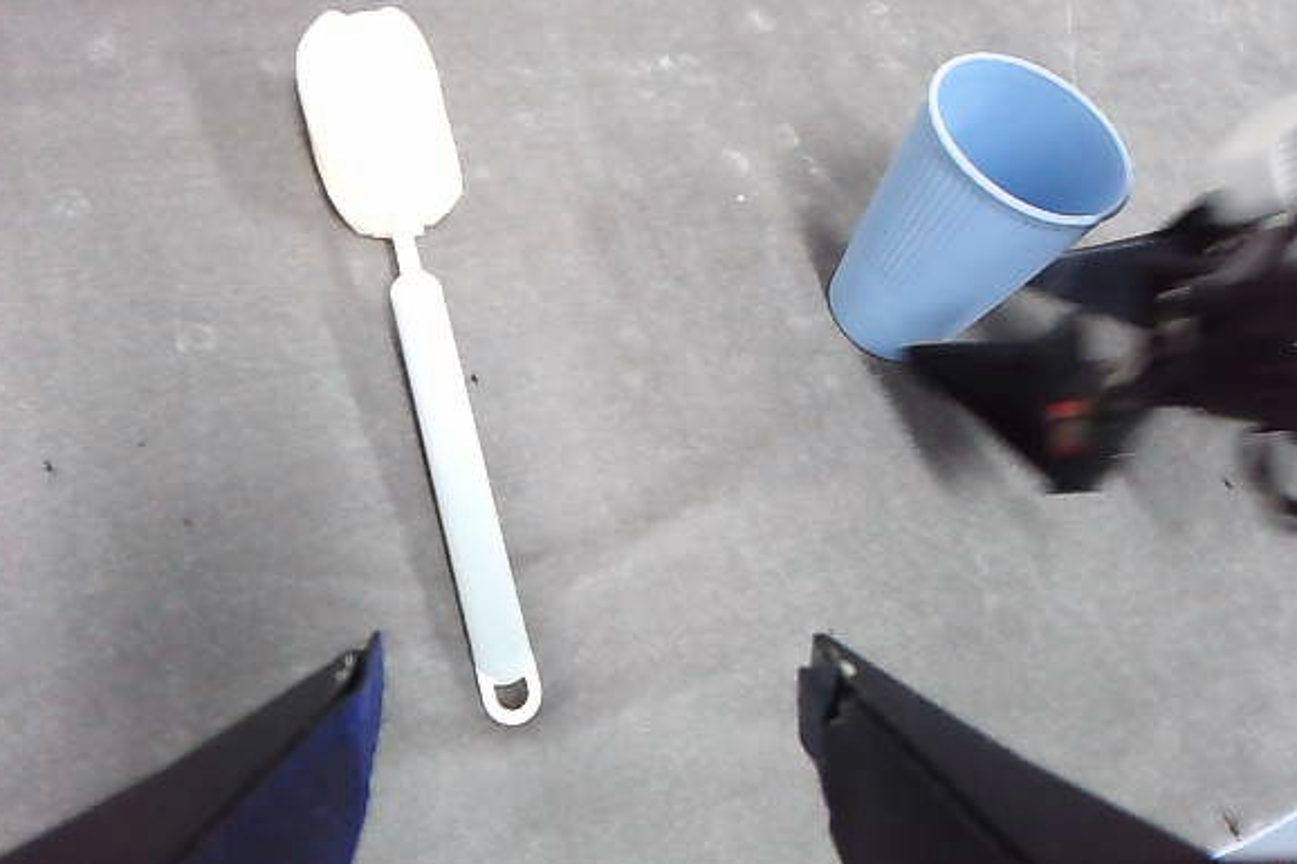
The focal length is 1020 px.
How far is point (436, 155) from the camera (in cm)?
39.2
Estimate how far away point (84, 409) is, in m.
0.343
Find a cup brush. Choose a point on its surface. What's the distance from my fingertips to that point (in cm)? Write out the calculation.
Where the fingertips would meet: pixel (595, 671), depth: about 13.3 cm
Cup brush: pixel (452, 432), depth: about 35.0 cm
Ahead = object depth - fingertip depth = 35.0 - 13.3 = 21.7 cm
Right of the fingertips: about -5.0 cm
Down from the fingertips: about -3.9 cm
Distance = sqrt(ahead^2 + right^2 + down^2) = sqrt(21.7^2 + (-5.0)^2 + (-3.9)^2) = 22.6 cm
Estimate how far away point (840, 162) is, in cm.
50.8
